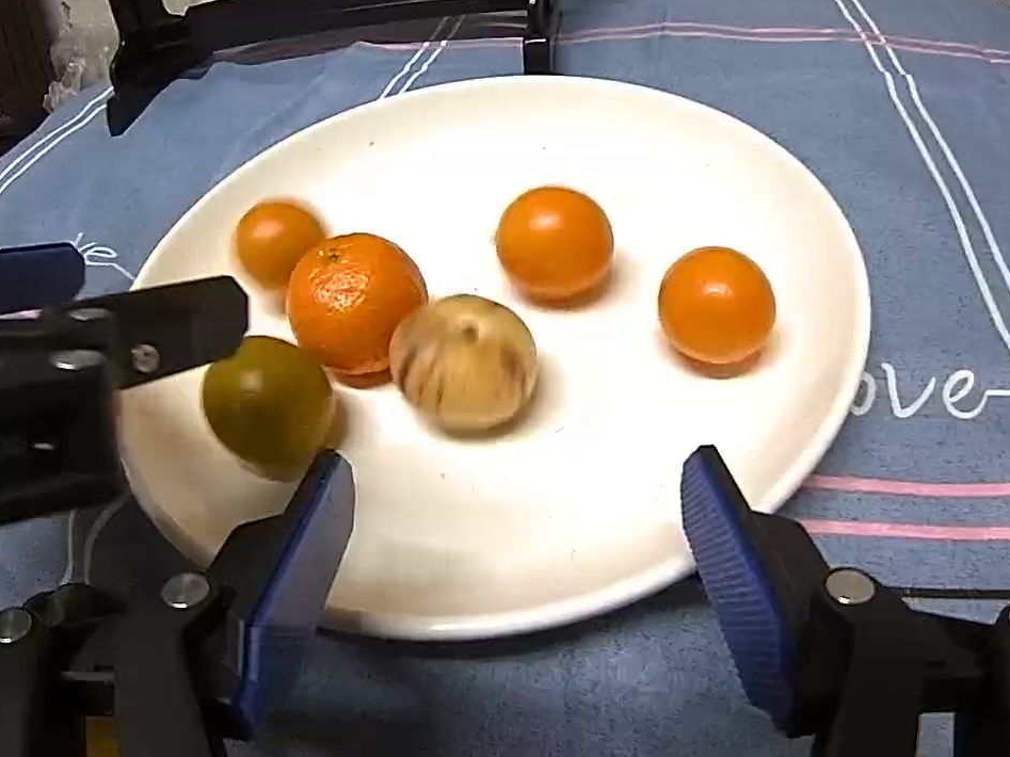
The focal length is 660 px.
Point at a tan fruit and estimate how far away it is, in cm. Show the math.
Location: (462, 359)
Edges: (399, 386), (533, 341)
Apparent size = √((533 - 399)² + (386 - 341)²) = 141 px
Physical size ≈ 3.9 cm
Depth = focal length × physical size / apparent size = 660 × 3.9 / 141 = 18.3 cm
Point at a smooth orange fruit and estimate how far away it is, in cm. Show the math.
Location: (557, 235)
Edges: (529, 191), (582, 296)
Apparent size = √((582 - 529)² + (296 - 191)²) = 118 px
Physical size ≈ 3.8 cm
Depth = focal length × physical size / apparent size = 660 × 3.8 / 118 = 21.3 cm
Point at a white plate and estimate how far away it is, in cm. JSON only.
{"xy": [550, 522], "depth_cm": 16.4}
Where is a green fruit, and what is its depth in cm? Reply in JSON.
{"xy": [266, 398], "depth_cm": 16.5}
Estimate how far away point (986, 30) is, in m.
0.366
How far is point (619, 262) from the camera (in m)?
0.236
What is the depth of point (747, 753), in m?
0.112
